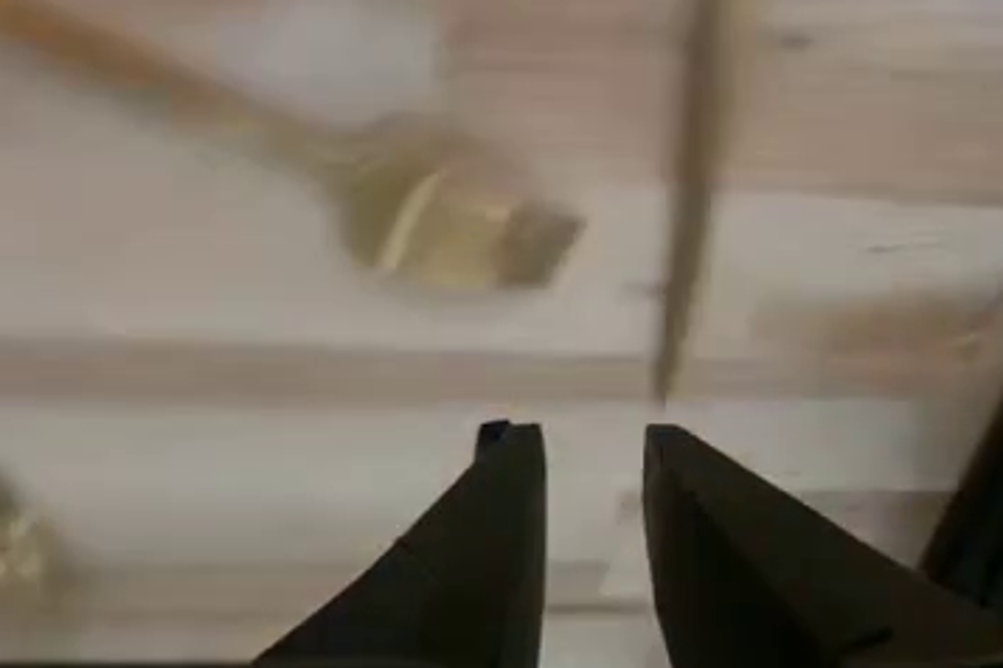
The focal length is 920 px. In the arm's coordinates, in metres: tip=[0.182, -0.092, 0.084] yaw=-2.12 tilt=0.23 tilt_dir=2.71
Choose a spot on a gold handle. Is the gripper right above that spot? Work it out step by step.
Gold handle: at (700, 99)
Spot straight below the gripper: (566, 152)
Gap right in the picture ≈ 0.026 m
Gap up in the picture ≈ 0.010 m
Picture right, in the arm's axes = (cos(yaw), sin(yaw)) = (cos(-2.12), sin(-2.12)) = (-0.522, -0.853)
Picture up, in the arm's axes = (-sin(yaw), cos(yaw)) = (0.853, -0.522)
Move = gap right * picture right + gap up * picture up = 0.026 * (-0.522, -0.853) + 0.010 * (0.853, -0.522) = (-0.005, -0.027) m
New position = tip + move = (0.182, -0.092) + (-0.005, -0.027) = (0.177, -0.119) m
Length of the move = sqrt((-0.005)^2 + (-0.027)^2) = 0.027 m
Lined up (within 0.02 m)? 0.027 >= 0.02, so no
